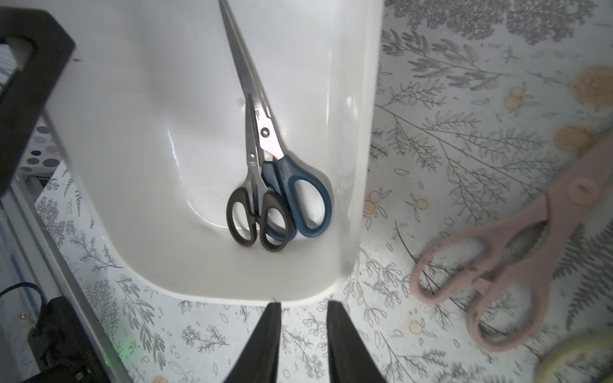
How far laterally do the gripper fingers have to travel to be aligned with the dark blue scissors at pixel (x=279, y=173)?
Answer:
2.0 cm to the left.
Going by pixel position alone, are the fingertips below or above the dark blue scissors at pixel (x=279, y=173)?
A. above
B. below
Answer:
B. below
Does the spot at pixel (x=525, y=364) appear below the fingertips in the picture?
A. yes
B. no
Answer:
A. yes
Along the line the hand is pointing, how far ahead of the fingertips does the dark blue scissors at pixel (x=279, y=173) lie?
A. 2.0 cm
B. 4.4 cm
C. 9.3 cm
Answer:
C. 9.3 cm
